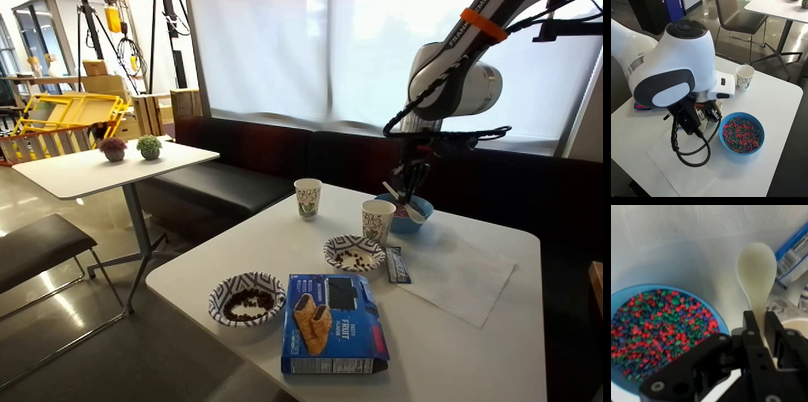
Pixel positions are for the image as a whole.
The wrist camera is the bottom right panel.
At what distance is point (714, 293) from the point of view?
0.959 feet

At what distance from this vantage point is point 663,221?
257 millimetres

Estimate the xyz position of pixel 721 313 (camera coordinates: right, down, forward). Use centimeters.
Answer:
(1.9, 1.4, 30.4)

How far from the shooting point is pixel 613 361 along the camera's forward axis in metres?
0.277

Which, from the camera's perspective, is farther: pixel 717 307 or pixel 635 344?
pixel 717 307

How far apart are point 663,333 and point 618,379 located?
0.088 metres

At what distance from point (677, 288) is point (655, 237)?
81 millimetres

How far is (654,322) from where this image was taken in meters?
0.271

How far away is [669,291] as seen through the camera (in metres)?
0.259

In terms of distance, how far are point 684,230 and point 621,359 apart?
0.629ft

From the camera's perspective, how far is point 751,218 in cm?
25.2

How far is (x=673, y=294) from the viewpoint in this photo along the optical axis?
25.9 centimetres

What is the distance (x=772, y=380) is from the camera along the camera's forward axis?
7.7 cm

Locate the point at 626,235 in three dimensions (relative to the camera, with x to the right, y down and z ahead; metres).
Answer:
(-0.105, -0.087, 0.265)

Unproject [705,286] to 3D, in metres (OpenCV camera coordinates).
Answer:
(-0.006, -0.025, 0.289)

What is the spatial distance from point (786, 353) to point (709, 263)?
187 mm

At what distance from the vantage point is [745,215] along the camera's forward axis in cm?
25.0

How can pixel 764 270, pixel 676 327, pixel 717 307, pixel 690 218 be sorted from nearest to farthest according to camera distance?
pixel 764 270 < pixel 690 218 < pixel 676 327 < pixel 717 307

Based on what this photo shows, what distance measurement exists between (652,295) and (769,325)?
163 mm

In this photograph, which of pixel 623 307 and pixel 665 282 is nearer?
pixel 623 307

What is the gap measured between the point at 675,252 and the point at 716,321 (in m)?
0.107

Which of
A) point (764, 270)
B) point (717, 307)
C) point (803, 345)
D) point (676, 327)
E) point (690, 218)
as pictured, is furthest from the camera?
point (717, 307)

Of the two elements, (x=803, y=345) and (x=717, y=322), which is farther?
(x=717, y=322)
